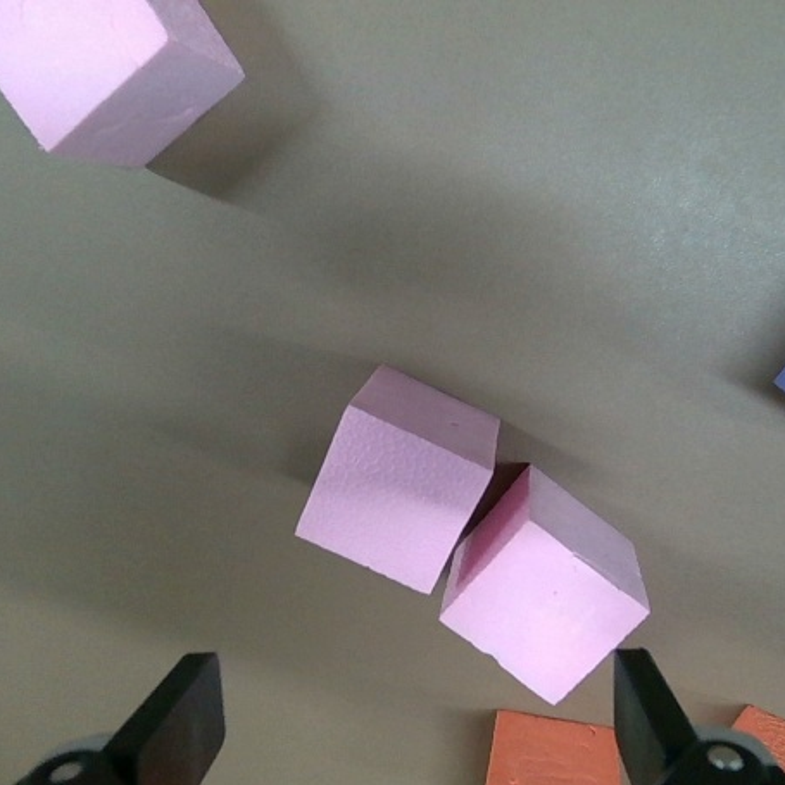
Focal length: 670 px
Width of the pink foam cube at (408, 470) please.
5.8 cm
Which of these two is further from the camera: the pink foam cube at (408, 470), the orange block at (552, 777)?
the orange block
